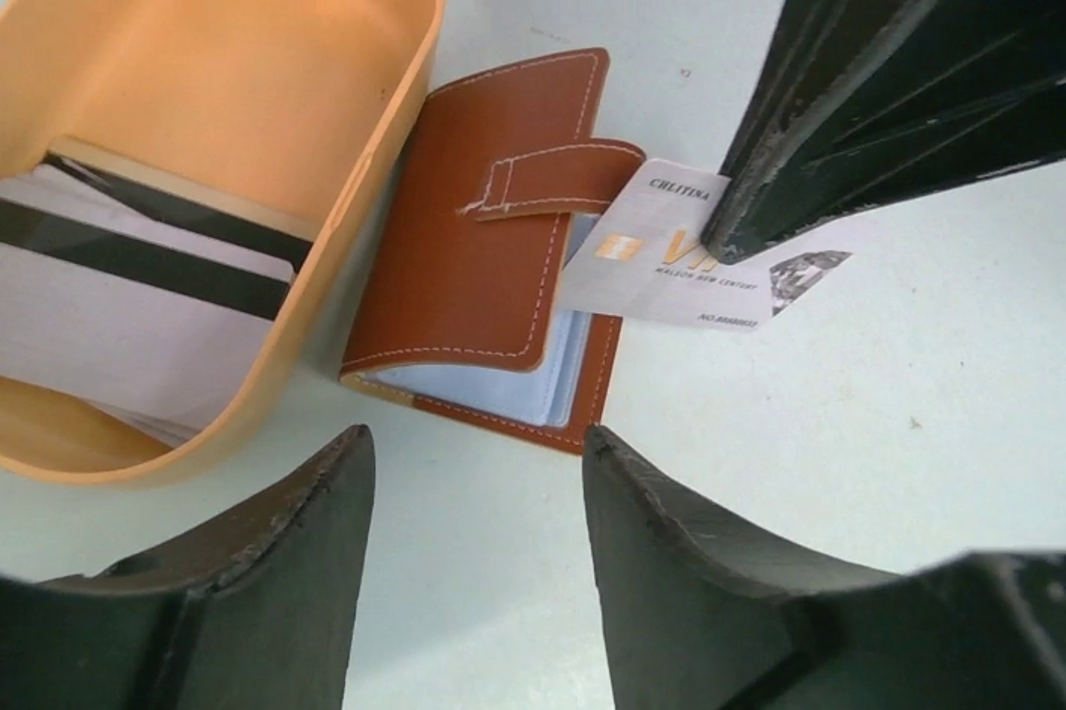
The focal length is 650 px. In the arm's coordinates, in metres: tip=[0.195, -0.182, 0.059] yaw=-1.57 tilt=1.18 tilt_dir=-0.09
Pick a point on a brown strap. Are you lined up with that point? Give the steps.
Brown strap: at (563, 180)
Going straight down, the gripper lands at: (444, 471)
Error right in the picture ~ 0.020 m
Error up in the picture ~ 0.065 m
Picture right, in the arm's axes = (cos(yaw), sin(yaw)) = (cos(-1.57), sin(-1.57)) = (0.001, -1.000)
Picture up, in the arm's axes = (-sin(yaw), cos(yaw)) = (1.000, 0.001)
Move = error right * picture right + error up * picture up = 0.020 * (0.001, -1.000) + 0.065 * (1.000, 0.001) = (0.065, -0.020) m
Goal = tip + move = (0.195, -0.182) + (0.065, -0.020) = (0.260, -0.202) m
Length of the move = sqrt(0.065**2 + (-0.020)**2) = 0.068 m
Lined up (within 0.02 m)? 0.068 >= 0.02, so no
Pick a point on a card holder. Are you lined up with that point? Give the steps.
Card holder: at (465, 350)
Going straight down, the gripper lands at: (444, 471)
Error right in the picture ~ -0.003 m
Error up in the picture ~ 0.023 m
Picture right, in the arm's axes = (cos(yaw), sin(yaw)) = (cos(-1.57), sin(-1.57)) = (0.001, -1.000)
Picture up, in the arm's axes = (-sin(yaw), cos(yaw)) = (1.000, 0.001)
Move = error right * picture right + error up * picture up = -0.003 * (0.001, -1.000) + 0.023 * (1.000, 0.001) = (0.023, 0.003) m
Goal = tip + move = (0.195, -0.182) + (0.023, 0.003) = (0.218, -0.179) m
Length of the move = sqrt(0.023**2 + 0.003**2) = 0.023 m
Lined up (within 0.02 m)? 0.023 >= 0.02, so no
